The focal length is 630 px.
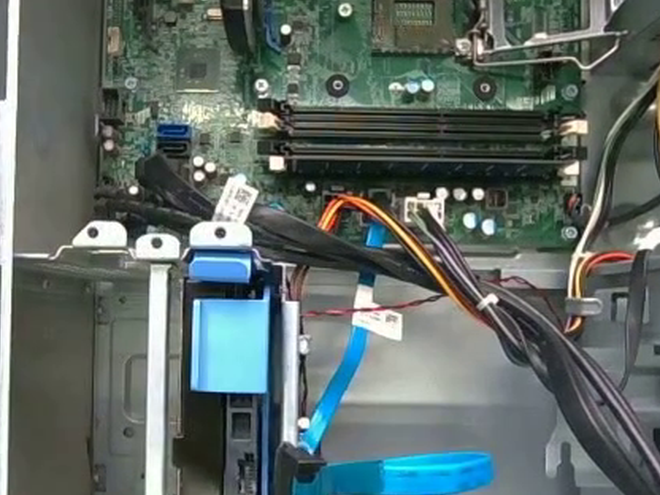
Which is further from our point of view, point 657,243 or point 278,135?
point 278,135

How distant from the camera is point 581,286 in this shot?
30.5 centimetres

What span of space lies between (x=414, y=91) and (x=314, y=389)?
0.16m

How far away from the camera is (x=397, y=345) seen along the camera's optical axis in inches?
13.12

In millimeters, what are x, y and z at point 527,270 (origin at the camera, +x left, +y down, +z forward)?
(-100, 12, 331)

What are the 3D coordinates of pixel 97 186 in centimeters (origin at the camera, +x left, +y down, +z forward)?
(11.5, -3.0, 30.6)

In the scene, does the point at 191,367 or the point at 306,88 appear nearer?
the point at 191,367

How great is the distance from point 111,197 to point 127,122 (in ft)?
0.16

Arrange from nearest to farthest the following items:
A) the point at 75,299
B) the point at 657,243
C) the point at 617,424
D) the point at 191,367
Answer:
1. the point at 191,367
2. the point at 617,424
3. the point at 657,243
4. the point at 75,299

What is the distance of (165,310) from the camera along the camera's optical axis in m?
0.18

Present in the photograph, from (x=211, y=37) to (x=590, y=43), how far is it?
0.606 feet

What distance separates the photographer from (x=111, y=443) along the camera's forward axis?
1.028 ft

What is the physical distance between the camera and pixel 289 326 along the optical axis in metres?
0.19

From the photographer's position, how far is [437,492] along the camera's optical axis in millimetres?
179

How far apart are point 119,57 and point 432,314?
0.21 m

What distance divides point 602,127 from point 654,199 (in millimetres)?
46

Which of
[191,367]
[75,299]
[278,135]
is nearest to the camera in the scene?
[191,367]

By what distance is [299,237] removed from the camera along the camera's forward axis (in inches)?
9.96

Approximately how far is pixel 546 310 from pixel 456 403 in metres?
0.07

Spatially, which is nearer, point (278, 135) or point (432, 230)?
point (432, 230)

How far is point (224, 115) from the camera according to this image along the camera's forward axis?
320mm

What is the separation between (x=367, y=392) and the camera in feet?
1.08

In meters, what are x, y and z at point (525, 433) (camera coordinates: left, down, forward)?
(-0.103, 0.099, 0.334)
